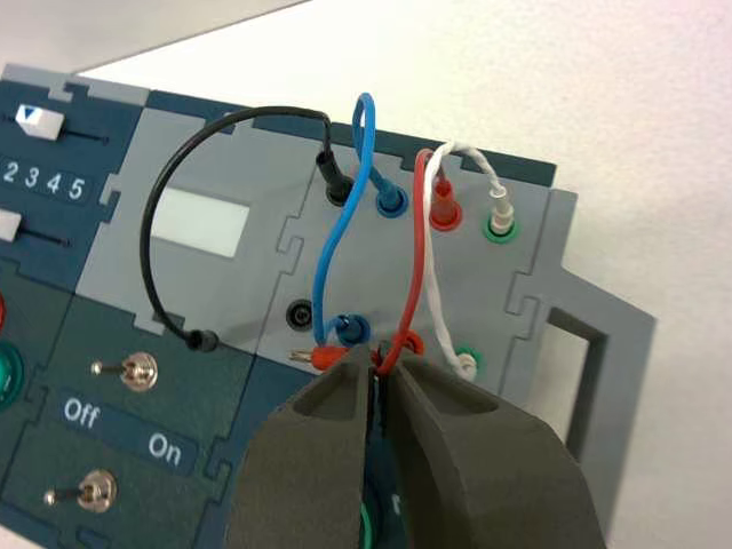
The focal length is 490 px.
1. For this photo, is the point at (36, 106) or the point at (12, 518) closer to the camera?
point at (12, 518)
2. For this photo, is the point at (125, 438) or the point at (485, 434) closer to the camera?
point at (485, 434)
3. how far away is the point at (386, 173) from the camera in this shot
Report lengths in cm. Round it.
21
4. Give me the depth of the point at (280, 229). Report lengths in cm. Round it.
22
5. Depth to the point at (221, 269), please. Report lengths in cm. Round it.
22
